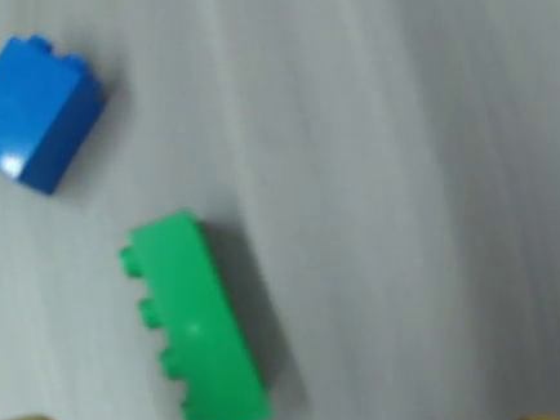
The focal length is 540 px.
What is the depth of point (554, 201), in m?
0.195
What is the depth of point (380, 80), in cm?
19.4
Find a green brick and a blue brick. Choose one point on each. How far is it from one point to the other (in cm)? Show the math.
Green brick: at (196, 322), depth ≈ 14.5 cm
Blue brick: at (29, 112), depth ≈ 14.7 cm
Offset in the image plane ≈ 8.0 cm
Depth offset = 14.7 - 14.5 = 0.2 cm
Straight-line distance = √(offset in the image plane² + depth offset²) = √(8.0² + 0.2²) = 8.0 cm
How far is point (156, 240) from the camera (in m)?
0.147
